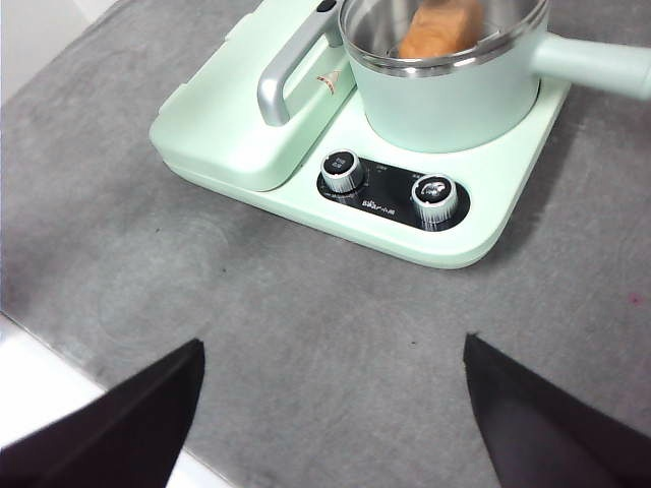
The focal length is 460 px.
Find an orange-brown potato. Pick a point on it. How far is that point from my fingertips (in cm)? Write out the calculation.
Where the fingertips would meet: pixel (337, 352), depth ≈ 12.3 cm
Orange-brown potato: pixel (439, 31), depth ≈ 34.4 cm
Forward = object depth - fingertip depth = 34.4 - 12.3 = 22.1 cm
Right of the fingertips ≈ 7.8 cm
Down from the fingertips ≈ -18.8 cm
Total distance = sqrt(forward^2 + right^2 + down^2) = sqrt(22.1^2 + 7.8^2 + (-18.8)^2) = 30.0 cm
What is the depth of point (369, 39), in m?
0.380
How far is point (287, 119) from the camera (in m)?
0.404
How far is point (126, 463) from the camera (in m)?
0.085
